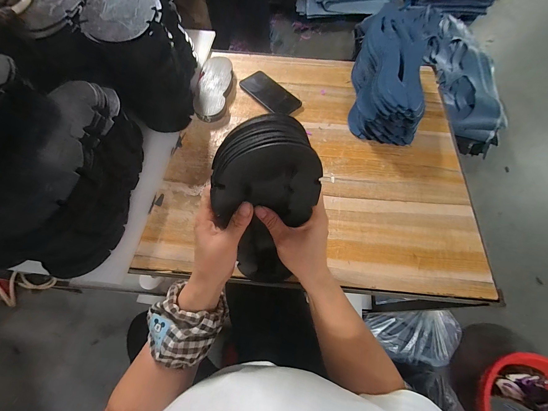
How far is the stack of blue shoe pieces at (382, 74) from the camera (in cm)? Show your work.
Endpoints: (393, 3), (382, 143)
True size ≈ 31.5 cm
Apparent size = √((393 - 382)² + (143 - 3)²) = 140 px
Focal length ≈ 240 px
Depth = focal length · true size / apparent size = 240 · 31.5 / 140 = 54.0 cm
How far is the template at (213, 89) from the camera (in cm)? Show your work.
Endpoints: (221, 56), (206, 122)
True size ≈ 16.3 cm
Apparent size = √((221 - 206)² + (122 - 56)²) = 68 px
Depth = focal length · true size / apparent size = 240 · 16.3 / 68 = 57.5 cm
